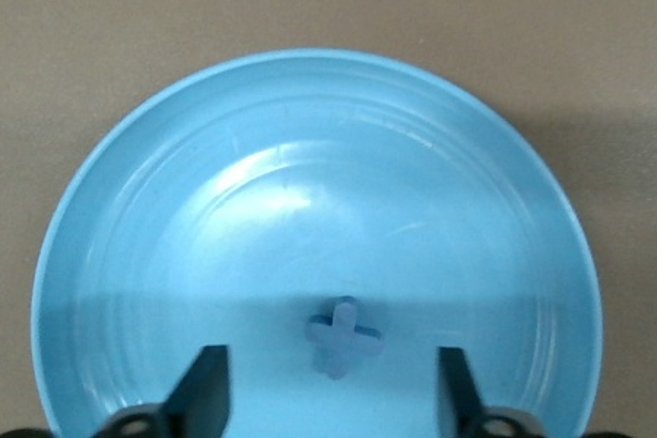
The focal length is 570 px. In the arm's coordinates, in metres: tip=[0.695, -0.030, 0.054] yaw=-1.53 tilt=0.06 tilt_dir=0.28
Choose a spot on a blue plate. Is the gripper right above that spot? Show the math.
Blue plate: at (292, 189)
Where the gripper would land: (341, 342)
Offset right in the image ≈ -0.018 m
Offset up in the image ≈ 0.057 m
Image right, in the arm's axes = (cos(yaw), sin(yaw)) = (cos(-1.53), sin(-1.53)) = (0.041, -0.999)
Image up, in the arm's axes = (-sin(yaw), cos(yaw)) = (0.999, 0.041)
Move = offset right * image right + offset up * image up = -0.018 * (0.041, -0.999) + 0.057 * (0.999, 0.041) = (0.056, 0.020) m
Goal = tip + move = (0.695, -0.030) + (0.056, 0.020) = (0.751, -0.010) m
Length of the move = sqrt(0.056^2 + 0.020^2) = 0.059 m
Lined up (within 0.02 m)? 0.059 >= 0.02, so no
